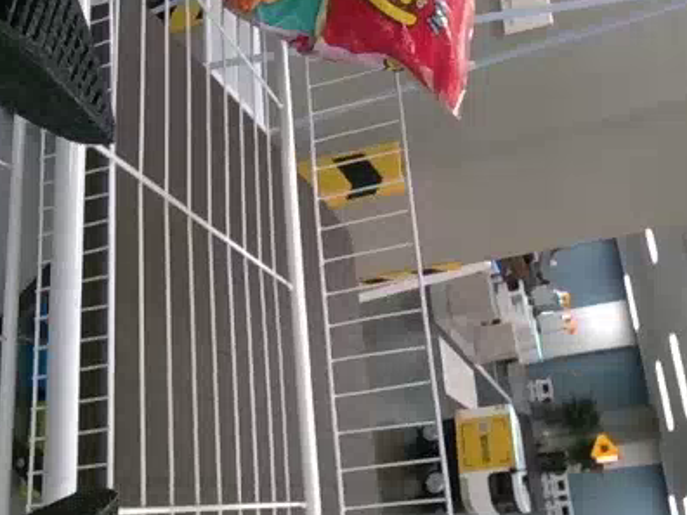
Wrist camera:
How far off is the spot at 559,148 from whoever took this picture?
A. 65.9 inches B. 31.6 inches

A

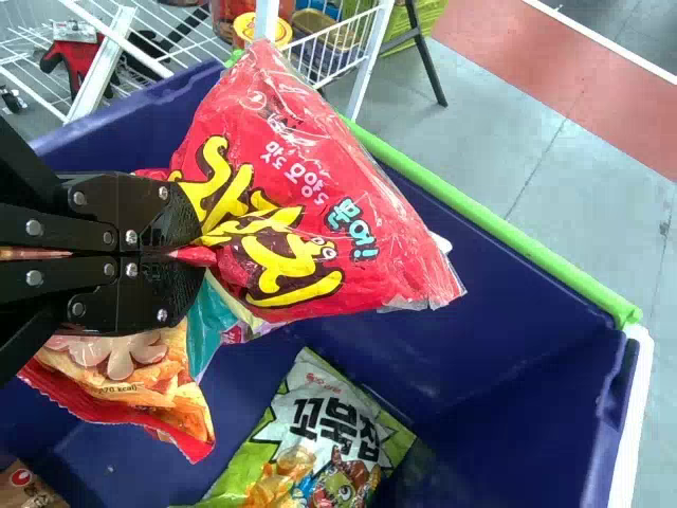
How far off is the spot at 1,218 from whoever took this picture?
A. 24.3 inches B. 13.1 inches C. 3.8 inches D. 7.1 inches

C

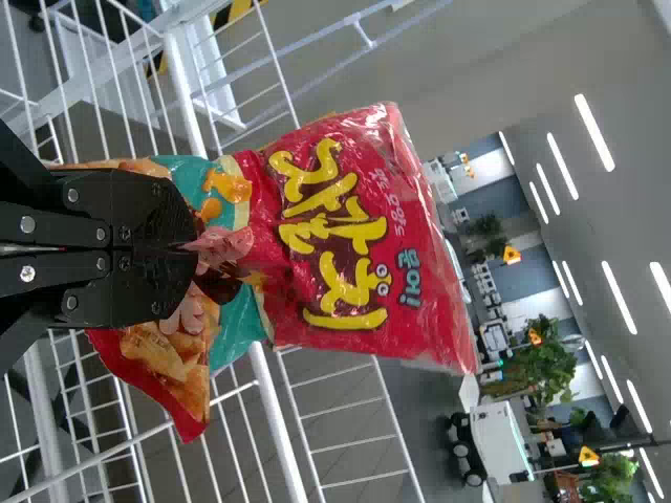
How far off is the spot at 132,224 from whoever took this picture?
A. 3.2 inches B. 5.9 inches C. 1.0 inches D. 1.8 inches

B

